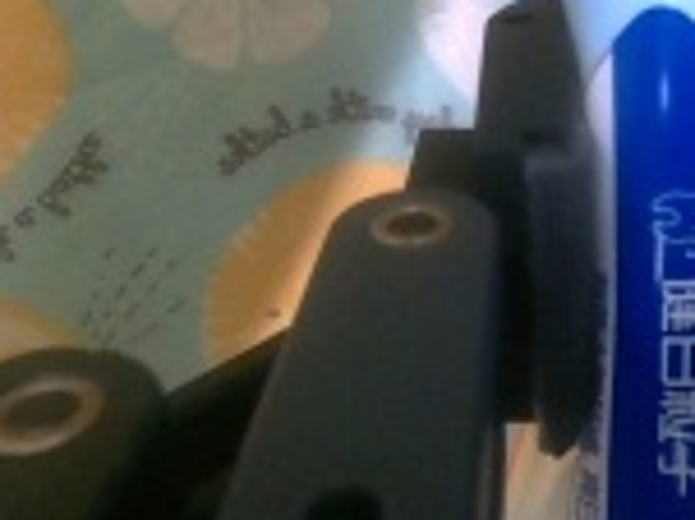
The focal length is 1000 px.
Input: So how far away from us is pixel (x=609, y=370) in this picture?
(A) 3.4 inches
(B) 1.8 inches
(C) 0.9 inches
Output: A
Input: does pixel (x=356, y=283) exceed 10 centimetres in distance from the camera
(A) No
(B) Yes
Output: A
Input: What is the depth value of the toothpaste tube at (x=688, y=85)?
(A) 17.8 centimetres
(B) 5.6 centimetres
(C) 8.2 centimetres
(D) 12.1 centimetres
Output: C
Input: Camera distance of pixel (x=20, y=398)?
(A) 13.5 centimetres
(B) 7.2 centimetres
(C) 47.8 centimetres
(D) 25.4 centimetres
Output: B
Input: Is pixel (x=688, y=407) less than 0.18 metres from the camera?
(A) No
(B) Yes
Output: B
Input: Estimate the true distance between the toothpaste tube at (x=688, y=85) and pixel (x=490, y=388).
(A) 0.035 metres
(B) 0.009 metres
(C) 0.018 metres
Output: A
